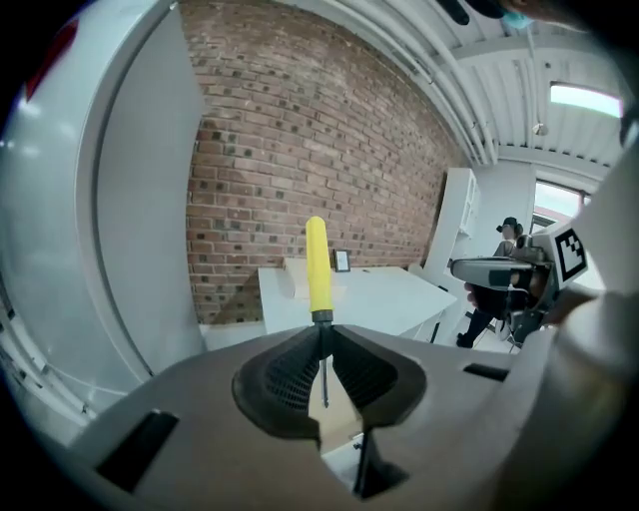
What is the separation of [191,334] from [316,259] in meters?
0.825

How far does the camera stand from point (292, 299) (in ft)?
1.913

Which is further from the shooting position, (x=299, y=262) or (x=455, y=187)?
(x=455, y=187)

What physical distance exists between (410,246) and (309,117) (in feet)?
4.577

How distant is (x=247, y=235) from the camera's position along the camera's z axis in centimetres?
71.4

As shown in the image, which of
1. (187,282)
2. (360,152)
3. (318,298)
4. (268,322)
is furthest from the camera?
(360,152)

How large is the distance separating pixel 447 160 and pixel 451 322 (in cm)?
185.6

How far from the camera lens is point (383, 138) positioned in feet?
2.825

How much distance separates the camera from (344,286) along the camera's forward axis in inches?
26.29

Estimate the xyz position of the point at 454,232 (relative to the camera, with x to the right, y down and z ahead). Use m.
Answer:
(1.381, -0.226, 1.273)

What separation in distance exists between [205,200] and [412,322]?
1.078 m

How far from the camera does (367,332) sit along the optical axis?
8.9 cm

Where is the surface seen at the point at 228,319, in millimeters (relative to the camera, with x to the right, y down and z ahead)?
(-581, 409, 797)

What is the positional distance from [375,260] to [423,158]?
107.5 centimetres

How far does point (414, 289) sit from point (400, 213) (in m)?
0.651

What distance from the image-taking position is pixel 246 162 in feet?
1.950

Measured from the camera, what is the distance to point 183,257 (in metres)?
0.508

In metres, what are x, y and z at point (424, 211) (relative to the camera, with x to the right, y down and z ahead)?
(1.044, -0.435, 1.341)

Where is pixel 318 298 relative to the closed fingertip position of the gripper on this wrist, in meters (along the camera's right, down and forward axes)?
(-0.012, -0.014, 0.016)

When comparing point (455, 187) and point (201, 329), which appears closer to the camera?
point (201, 329)

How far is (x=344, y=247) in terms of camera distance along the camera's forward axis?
1019 millimetres

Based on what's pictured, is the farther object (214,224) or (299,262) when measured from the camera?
(299,262)

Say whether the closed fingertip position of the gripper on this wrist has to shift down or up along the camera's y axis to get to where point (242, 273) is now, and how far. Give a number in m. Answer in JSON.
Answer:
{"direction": "down", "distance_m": 0.058}

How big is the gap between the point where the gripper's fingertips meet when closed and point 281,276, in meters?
0.680

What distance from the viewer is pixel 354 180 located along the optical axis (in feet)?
2.889

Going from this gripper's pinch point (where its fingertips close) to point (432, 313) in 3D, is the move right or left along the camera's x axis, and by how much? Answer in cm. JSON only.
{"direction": "right", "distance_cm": 56.0}

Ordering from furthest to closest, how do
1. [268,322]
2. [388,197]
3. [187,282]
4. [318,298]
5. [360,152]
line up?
[388,197]
[360,152]
[187,282]
[268,322]
[318,298]
